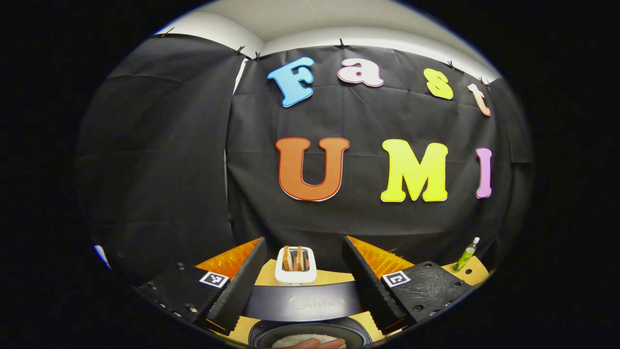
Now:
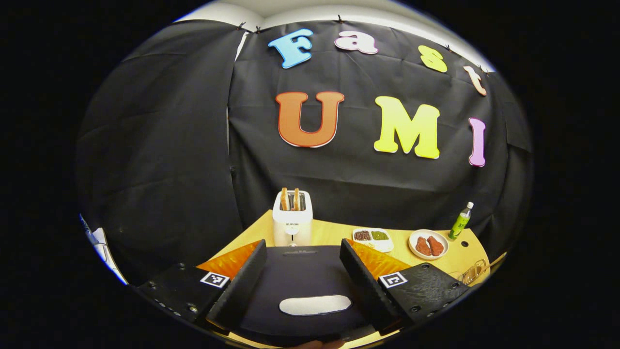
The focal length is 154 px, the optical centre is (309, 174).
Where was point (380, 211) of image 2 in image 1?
hidden
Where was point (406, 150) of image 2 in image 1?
[414, 197]
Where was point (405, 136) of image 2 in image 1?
[413, 183]
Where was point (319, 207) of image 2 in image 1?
[323, 259]
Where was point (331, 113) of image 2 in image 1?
[335, 164]
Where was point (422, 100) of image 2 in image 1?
[430, 138]
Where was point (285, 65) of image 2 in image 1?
[285, 103]
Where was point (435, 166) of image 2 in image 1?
[442, 206]
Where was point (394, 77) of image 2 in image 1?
[401, 113]
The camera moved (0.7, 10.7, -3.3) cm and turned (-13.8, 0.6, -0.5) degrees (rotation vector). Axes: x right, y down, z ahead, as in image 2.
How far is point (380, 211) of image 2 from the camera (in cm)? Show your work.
Same point in image 1: hidden, so can't triangulate
Estimated depth ≈ 70.1 cm
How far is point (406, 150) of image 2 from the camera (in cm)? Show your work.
Same point in image 1: (414, 197)
Lens distortion: too large to triangulate
Estimated depth ≈ 61.9 cm
